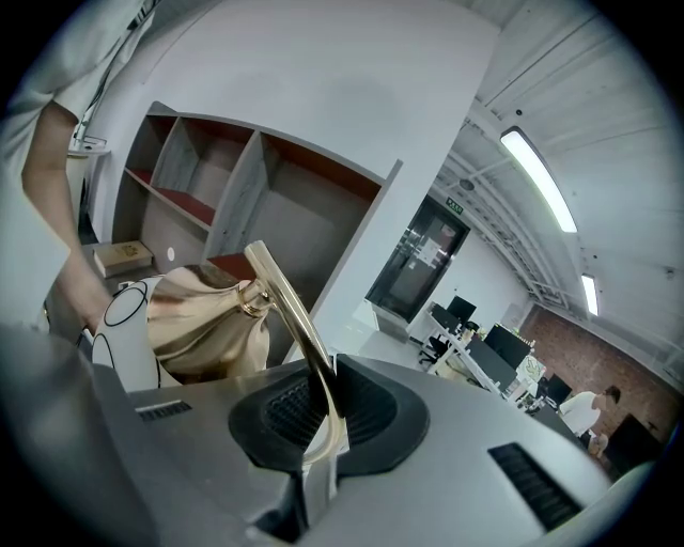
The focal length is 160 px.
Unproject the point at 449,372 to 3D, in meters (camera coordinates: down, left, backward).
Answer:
(1.319, -1.446, -1.722)

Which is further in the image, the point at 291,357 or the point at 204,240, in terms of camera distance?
the point at 204,240

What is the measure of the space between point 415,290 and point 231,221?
3.44 meters

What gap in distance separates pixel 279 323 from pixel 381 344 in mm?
2770

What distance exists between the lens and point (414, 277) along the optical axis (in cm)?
314.1

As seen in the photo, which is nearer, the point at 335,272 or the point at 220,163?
the point at 335,272

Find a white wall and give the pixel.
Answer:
[322, 87]

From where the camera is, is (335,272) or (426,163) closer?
(335,272)

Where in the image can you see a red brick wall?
[561, 347]

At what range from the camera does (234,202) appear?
10.87 inches

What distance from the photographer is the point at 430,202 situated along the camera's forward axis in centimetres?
276.9

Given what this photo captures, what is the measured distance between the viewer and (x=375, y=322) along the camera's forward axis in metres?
0.93

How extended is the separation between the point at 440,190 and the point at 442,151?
298.8cm

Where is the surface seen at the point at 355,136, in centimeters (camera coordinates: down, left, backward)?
(-33.2, -3.4, -31.8)

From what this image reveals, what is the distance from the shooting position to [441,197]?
2576mm

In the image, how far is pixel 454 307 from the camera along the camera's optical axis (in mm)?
2685

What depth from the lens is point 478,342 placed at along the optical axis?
1.54 m

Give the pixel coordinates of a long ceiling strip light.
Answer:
(540, 176)

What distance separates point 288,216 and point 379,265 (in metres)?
0.26

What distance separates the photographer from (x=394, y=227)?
36.6 centimetres
